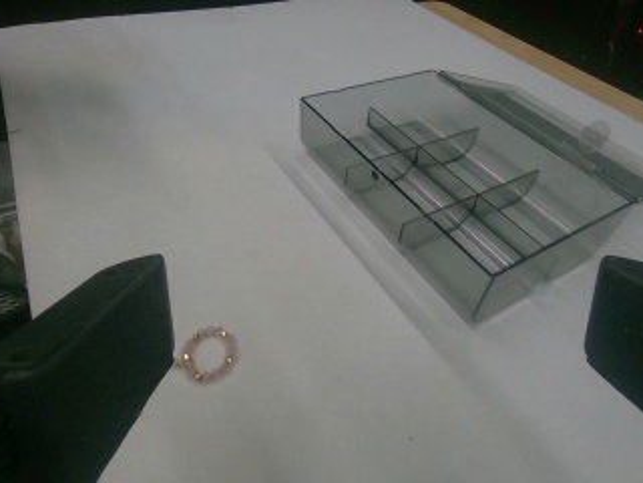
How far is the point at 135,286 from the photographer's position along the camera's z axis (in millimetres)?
76

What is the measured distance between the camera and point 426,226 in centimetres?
22.7

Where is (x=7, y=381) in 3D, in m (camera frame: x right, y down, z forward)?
(-0.037, 0.017, 0.052)

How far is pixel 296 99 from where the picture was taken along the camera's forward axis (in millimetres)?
392

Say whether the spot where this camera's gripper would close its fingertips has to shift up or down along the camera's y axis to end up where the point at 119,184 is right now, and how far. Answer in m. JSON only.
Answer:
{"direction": "up", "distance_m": 0.045}

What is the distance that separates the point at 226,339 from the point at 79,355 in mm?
158

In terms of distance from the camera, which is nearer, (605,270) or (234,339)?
(605,270)

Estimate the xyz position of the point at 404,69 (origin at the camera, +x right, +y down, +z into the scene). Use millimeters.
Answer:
(87, -180, 454)

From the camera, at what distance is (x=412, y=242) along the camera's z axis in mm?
247

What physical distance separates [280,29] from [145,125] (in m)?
0.243

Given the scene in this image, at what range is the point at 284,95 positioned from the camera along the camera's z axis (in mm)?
396

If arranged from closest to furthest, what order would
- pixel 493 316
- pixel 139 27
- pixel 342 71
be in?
1. pixel 493 316
2. pixel 342 71
3. pixel 139 27

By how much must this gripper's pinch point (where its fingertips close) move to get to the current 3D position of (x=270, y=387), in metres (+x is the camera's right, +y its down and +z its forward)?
(-0.034, 0.060, 0.087)

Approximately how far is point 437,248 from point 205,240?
0.134 meters

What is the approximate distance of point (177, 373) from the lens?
0.201 meters

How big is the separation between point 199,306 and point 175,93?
0.767 ft

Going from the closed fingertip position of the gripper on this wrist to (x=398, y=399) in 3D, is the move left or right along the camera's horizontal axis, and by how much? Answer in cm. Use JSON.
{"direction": "right", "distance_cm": 2.5}

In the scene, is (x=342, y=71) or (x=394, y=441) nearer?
(x=394, y=441)

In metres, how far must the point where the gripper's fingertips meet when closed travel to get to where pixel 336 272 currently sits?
0.139

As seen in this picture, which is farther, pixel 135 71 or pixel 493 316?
pixel 135 71

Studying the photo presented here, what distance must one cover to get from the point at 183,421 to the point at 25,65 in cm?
38.0

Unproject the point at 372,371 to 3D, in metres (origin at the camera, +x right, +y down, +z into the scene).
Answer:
(0.025, 0.062, 0.208)

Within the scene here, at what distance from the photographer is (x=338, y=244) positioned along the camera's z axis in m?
0.267

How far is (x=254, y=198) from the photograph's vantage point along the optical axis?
292 mm

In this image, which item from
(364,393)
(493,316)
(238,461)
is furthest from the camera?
(493,316)

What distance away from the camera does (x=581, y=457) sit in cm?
18.6

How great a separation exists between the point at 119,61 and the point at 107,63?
1.1cm
